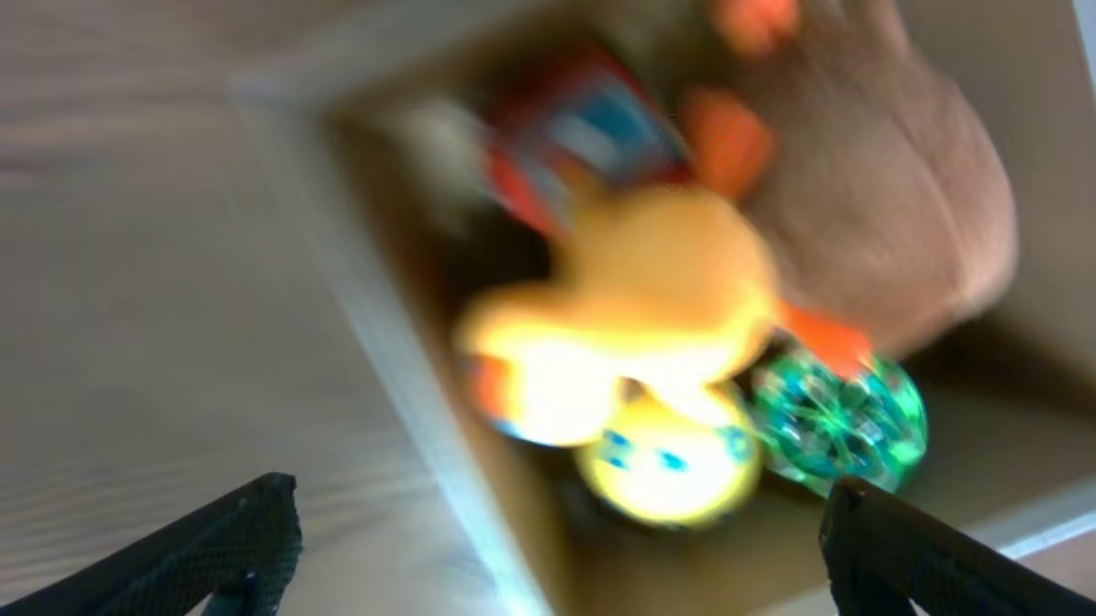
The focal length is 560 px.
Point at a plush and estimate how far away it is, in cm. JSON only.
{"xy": [881, 211], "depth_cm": 17.3}
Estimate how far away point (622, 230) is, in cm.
16.8
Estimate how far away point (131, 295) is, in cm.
24.0
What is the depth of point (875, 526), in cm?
8.0
